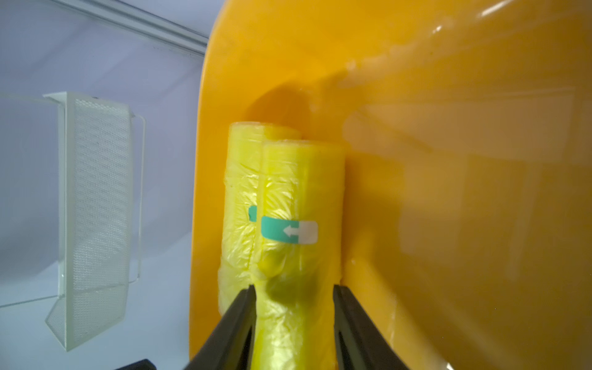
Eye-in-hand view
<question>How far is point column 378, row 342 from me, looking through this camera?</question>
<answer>approximately 6.3 centimetres</answer>
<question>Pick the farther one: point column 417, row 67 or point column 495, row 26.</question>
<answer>point column 417, row 67</answer>
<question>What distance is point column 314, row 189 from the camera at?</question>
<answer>approximately 9.6 centimetres</answer>
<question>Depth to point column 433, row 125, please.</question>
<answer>approximately 8.8 centimetres</answer>
